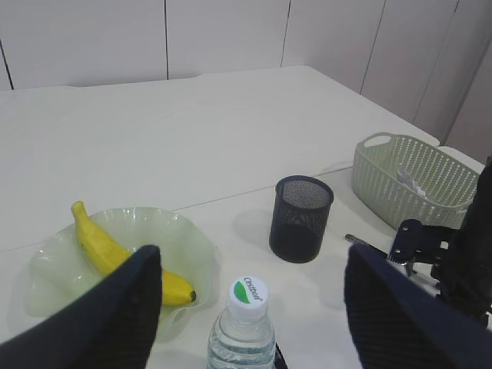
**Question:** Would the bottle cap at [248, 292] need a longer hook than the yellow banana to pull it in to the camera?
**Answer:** No

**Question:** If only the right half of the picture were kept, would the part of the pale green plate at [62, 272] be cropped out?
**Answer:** Yes

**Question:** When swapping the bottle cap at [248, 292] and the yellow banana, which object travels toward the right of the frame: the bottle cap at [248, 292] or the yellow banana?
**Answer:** The yellow banana

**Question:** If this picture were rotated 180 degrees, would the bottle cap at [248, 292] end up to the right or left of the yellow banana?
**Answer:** Left

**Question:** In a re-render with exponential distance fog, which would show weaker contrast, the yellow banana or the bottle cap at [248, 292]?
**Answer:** The yellow banana

